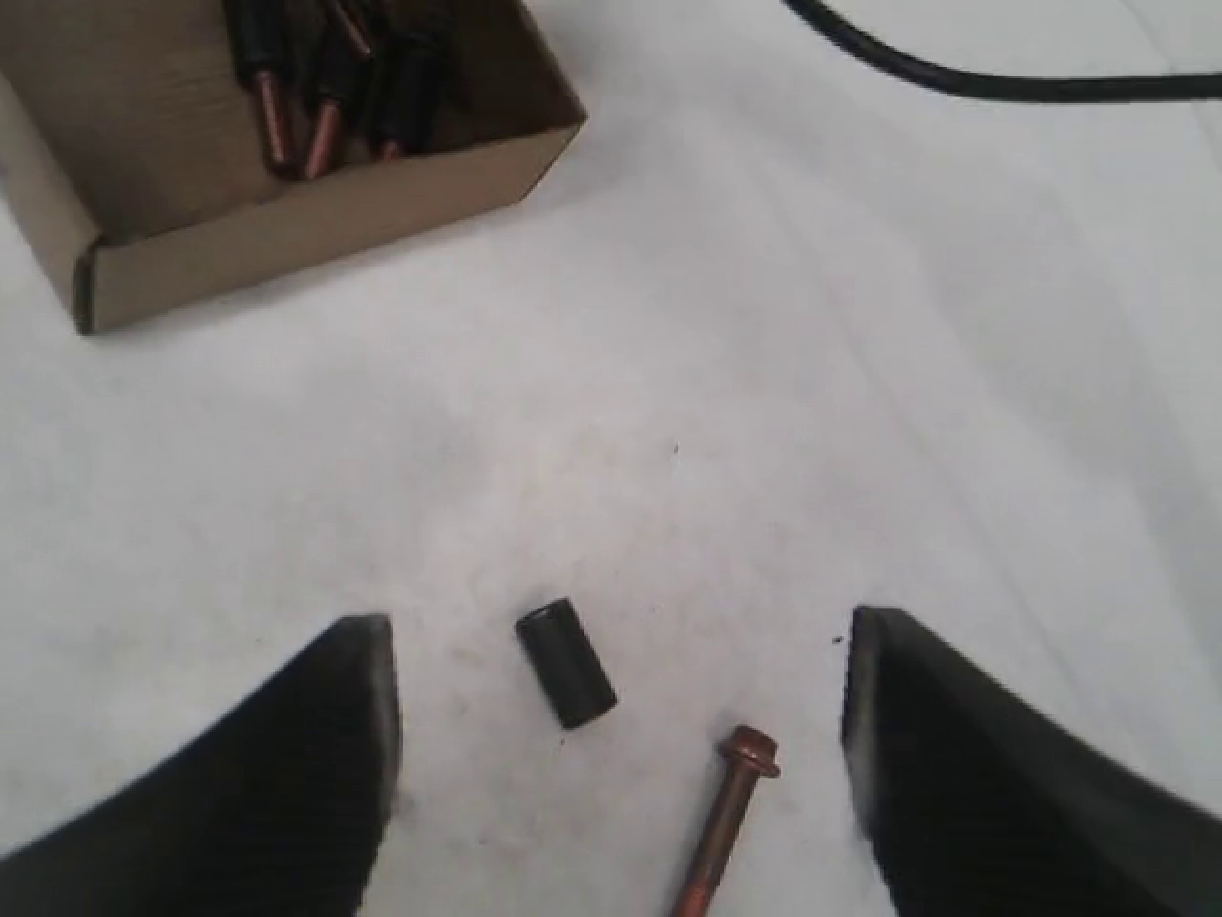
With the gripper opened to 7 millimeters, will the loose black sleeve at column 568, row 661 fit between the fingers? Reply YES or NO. NO
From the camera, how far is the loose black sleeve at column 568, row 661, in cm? I'd estimate 27.1 centimeters.
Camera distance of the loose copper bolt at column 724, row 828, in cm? Depth: 28.4 centimeters.
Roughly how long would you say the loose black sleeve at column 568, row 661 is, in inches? close to 1.4 inches
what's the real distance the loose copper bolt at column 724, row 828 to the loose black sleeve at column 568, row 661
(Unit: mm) About 71 millimeters, straight-line.
